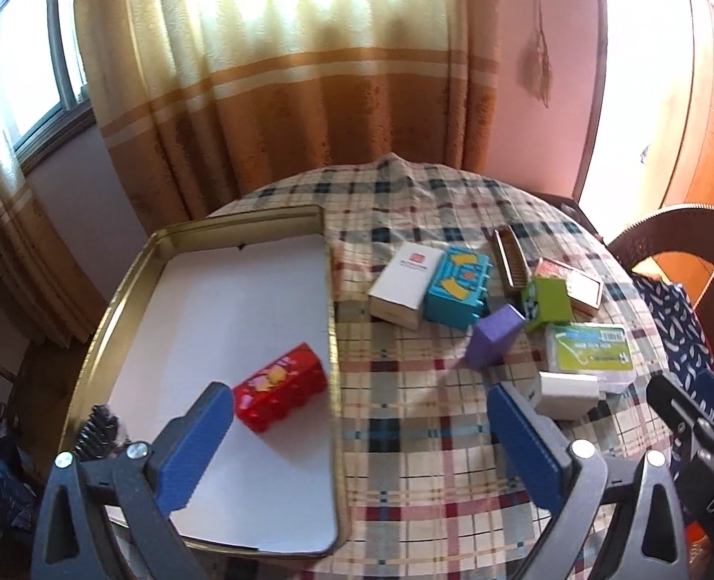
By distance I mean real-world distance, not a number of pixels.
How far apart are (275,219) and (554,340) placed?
27.5 cm

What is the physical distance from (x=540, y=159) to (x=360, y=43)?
673mm

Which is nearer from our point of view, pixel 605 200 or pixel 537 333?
pixel 537 333

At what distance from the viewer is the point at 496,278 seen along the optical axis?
26.9 cm

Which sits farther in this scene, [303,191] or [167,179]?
[167,179]

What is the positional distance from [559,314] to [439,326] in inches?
3.88

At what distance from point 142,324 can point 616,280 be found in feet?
1.594

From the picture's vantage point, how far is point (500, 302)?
0.816ft

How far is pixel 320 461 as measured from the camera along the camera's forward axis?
0.161m

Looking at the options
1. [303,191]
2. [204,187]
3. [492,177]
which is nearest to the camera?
[303,191]

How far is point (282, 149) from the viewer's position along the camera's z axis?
64.6 cm

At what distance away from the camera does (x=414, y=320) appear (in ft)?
0.752

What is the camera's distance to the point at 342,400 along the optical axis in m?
0.202

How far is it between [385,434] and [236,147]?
0.647 metres

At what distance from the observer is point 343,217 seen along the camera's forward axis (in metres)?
0.359

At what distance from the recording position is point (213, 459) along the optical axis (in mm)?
161

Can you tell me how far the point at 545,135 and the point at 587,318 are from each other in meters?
0.813

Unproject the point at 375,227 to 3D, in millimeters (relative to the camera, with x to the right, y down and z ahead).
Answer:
(20, -70, 336)

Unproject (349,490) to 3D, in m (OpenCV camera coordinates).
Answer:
(-0.005, 0.121, 0.157)

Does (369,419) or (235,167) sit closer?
(369,419)

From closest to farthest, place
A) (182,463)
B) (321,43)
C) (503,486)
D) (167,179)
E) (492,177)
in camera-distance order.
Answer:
(182,463) → (503,486) → (321,43) → (167,179) → (492,177)

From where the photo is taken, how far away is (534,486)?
62 millimetres

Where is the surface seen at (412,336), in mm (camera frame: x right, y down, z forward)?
(43, 37, 234)
